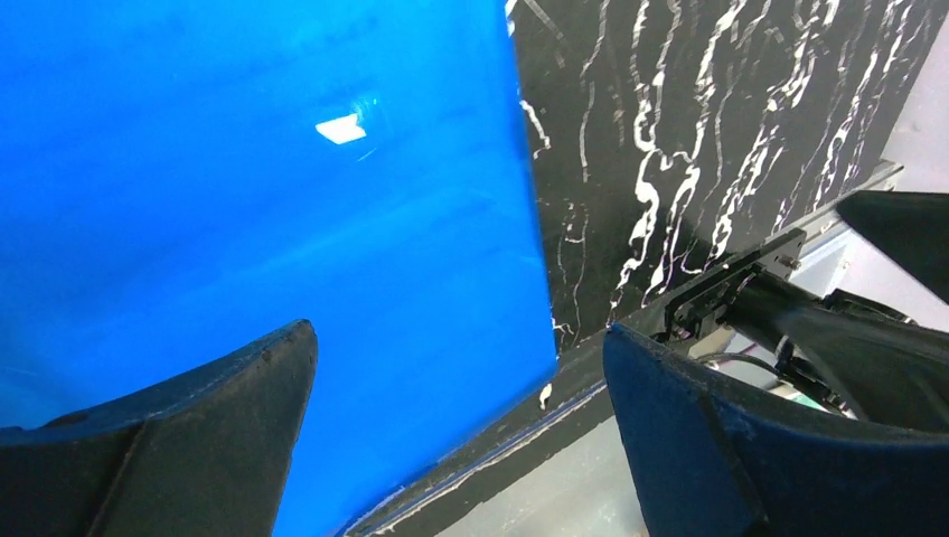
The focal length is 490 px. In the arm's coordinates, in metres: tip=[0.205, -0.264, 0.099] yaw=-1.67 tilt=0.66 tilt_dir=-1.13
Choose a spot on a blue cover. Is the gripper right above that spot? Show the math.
Blue cover: at (265, 162)
Going straight down, the gripper lands at: (359, 235)
Offset right in the image ≈ -0.031 m
Offset up in the image ≈ 0.037 m
Image right, in the arm's axes = (cos(yaw), sin(yaw)) = (cos(-1.67), sin(-1.67)) = (-0.099, -0.995)
Image up, in the arm's axes = (-sin(yaw), cos(yaw)) = (0.995, -0.099)
Move = offset right * image right + offset up * image up = -0.031 * (-0.099, -0.995) + 0.037 * (0.995, -0.099) = (0.040, 0.027) m
Goal = tip + move = (0.205, -0.264) + (0.040, 0.027) = (0.245, -0.237) m
Distance to move = sqrt(0.040^2 + 0.027^2) = 0.048 m
Lined up (within 0.02 m)? 0.048 >= 0.02, so no
